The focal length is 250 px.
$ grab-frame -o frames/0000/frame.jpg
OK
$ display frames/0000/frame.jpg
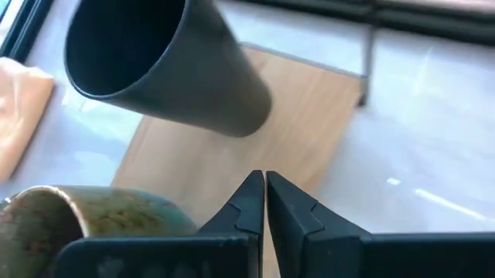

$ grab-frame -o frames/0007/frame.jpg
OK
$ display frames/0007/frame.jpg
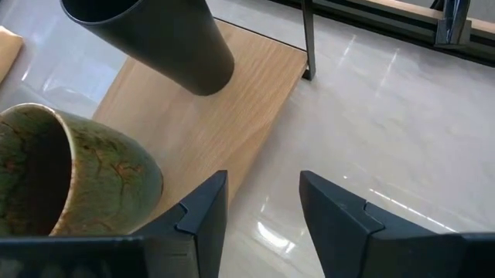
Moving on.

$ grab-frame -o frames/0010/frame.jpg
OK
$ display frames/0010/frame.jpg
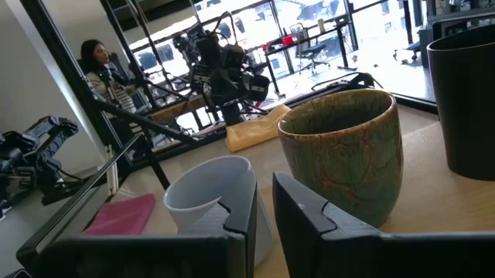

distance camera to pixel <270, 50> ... 4.182 m.
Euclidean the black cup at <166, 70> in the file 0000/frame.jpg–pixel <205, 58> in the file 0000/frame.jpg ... 0.022 m.
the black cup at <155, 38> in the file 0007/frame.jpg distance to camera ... 0.156 m.
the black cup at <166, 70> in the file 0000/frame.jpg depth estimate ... 0.104 m.
